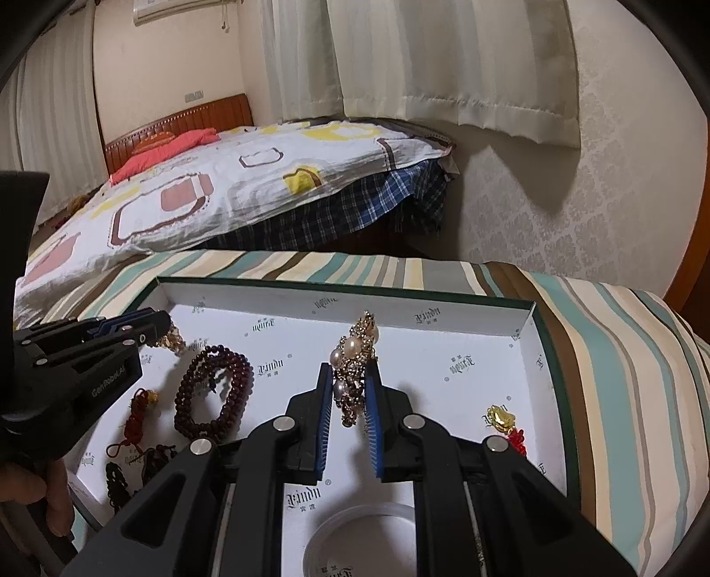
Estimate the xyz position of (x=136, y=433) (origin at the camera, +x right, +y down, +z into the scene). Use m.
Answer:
(-0.145, 0.090, 0.129)

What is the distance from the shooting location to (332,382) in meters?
0.108

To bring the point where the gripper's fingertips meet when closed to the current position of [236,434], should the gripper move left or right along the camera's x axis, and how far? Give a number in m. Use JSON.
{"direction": "left", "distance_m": 0.067}

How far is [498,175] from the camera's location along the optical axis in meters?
0.593

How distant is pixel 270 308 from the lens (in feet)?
0.688

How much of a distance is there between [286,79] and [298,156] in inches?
31.48

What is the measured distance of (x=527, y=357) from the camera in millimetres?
153

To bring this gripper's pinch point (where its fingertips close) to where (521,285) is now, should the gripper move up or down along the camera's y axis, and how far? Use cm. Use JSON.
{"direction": "up", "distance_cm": 5.5}

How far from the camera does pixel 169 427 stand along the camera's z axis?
0.142 metres

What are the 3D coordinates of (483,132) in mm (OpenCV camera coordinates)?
(364, -458, 553)

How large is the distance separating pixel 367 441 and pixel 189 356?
0.492ft

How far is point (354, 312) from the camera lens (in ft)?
0.633

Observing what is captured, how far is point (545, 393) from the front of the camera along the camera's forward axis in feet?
0.400

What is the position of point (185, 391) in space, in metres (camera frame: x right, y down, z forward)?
(-0.107, 0.058, 0.151)

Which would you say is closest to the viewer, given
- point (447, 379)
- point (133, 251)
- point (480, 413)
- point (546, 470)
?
point (546, 470)

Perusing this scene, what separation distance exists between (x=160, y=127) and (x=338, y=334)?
8.448 feet

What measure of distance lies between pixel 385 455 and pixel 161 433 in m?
0.163

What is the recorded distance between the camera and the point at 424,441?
65 mm

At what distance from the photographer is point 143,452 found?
124mm

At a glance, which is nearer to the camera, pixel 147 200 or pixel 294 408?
pixel 294 408

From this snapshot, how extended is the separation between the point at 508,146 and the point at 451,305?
630 millimetres

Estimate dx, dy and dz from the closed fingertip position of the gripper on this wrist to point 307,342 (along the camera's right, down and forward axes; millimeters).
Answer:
(-29, -9, 62)

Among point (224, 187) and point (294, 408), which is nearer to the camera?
point (294, 408)

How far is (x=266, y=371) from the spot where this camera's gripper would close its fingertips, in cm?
7.3

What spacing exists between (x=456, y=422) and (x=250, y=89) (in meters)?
2.695

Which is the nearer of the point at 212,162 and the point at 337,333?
the point at 337,333

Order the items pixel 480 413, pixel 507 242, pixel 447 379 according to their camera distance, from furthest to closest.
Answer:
pixel 507 242 > pixel 447 379 > pixel 480 413
